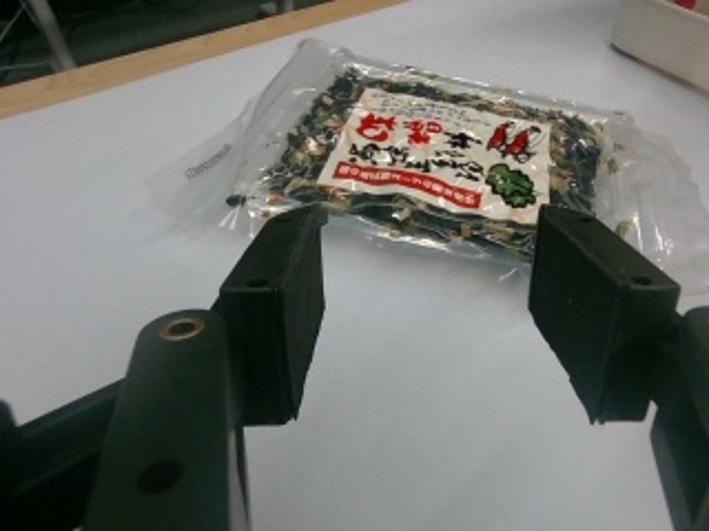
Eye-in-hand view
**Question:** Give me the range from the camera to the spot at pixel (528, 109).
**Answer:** Close to 0.305 meters.

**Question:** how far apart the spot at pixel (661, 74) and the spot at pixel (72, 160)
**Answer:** My estimate is 0.426 meters.

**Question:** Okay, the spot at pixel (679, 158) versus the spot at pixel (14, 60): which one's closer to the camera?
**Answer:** The spot at pixel (679, 158) is closer to the camera.

